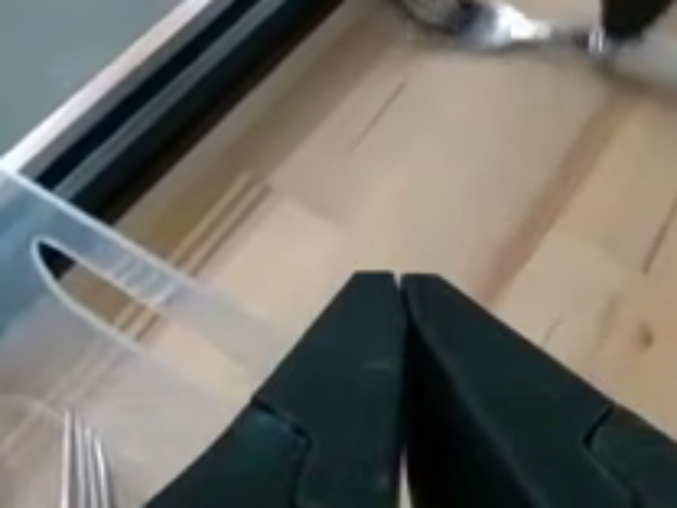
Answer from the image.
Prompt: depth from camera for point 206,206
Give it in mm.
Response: 282 mm.

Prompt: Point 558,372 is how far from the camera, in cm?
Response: 8.3 cm.

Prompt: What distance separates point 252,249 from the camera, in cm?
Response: 27.3 cm.

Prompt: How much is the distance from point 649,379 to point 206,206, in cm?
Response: 11.9 cm.

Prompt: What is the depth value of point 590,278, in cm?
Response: 26.2 cm.

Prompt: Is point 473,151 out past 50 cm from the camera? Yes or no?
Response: No.

